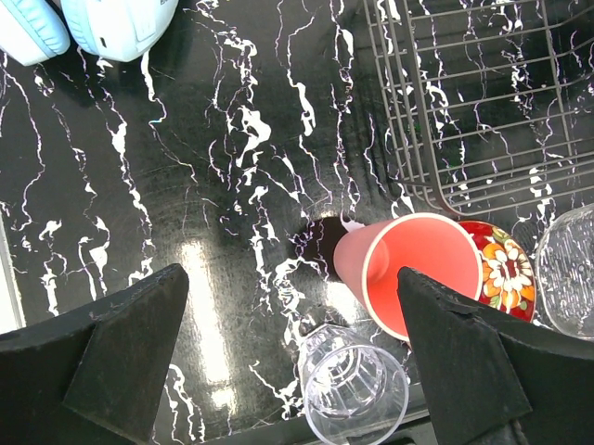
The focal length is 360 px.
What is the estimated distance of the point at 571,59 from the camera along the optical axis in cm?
40.2

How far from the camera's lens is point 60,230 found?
325mm

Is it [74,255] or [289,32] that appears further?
[289,32]

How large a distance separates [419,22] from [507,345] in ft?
1.287

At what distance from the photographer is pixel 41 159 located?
0.321 meters

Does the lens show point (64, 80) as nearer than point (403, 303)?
No

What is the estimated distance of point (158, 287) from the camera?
117 millimetres

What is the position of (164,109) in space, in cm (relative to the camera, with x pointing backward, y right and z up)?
(-33.7, -12.5, 10.9)

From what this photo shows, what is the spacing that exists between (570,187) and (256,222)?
35.4 cm

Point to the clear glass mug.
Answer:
[353, 389]

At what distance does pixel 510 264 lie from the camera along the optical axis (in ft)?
1.251

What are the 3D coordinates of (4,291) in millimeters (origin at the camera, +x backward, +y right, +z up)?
(-318, -262, -58)

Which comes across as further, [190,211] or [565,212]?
[565,212]

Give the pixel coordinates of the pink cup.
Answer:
[419, 266]

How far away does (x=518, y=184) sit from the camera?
1.294ft

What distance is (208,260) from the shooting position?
345 millimetres

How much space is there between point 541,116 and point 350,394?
1.193ft

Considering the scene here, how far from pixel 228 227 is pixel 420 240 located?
0.175 meters

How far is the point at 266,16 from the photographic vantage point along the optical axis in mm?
350
